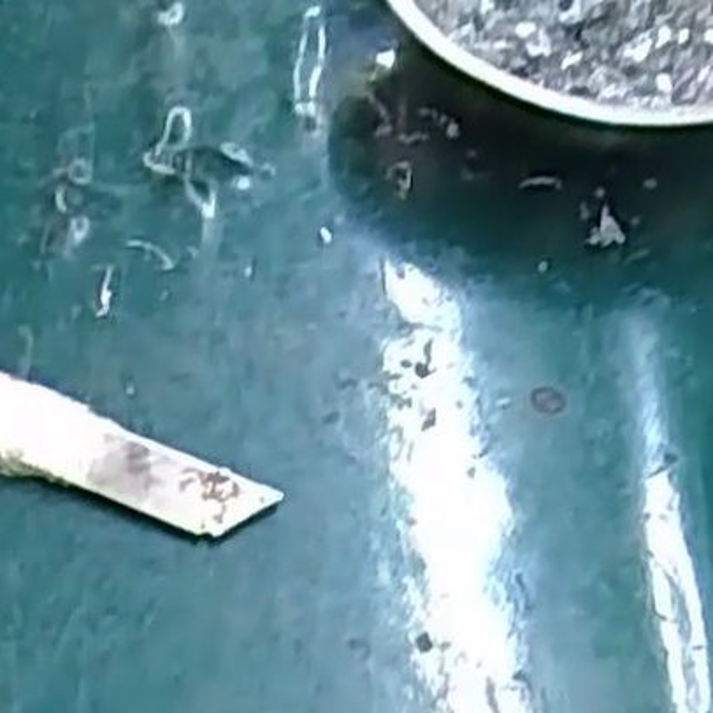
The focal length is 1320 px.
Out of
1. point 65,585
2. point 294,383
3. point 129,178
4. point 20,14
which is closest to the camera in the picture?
point 65,585

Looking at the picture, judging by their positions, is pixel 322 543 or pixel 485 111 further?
pixel 485 111

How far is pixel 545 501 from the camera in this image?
0.308 m

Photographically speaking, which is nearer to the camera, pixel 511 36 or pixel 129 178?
pixel 129 178

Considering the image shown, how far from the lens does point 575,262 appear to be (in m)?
0.356

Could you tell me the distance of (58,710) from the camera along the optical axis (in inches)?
10.24

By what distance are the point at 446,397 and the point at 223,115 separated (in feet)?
0.370

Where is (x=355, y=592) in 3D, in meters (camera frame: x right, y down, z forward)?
(0.000, 0.051, 0.285)

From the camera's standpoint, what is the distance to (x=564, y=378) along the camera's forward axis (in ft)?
1.081

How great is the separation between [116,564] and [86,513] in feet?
0.049

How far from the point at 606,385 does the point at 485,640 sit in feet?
0.259

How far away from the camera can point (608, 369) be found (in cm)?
33.3

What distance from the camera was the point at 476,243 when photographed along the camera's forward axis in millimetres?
357

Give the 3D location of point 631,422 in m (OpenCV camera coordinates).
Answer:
(0.065, 0.016, 0.323)

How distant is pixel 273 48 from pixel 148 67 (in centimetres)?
3.8

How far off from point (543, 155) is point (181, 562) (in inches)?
6.32

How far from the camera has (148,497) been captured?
11.44 inches

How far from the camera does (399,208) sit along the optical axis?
363 millimetres

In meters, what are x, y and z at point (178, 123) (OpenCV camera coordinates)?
(-0.050, -0.066, 0.371)

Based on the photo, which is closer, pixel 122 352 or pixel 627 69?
pixel 122 352

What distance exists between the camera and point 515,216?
365 mm

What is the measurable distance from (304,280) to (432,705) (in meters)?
0.118

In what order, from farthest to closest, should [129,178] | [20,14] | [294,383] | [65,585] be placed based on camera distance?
[20,14]
[129,178]
[294,383]
[65,585]
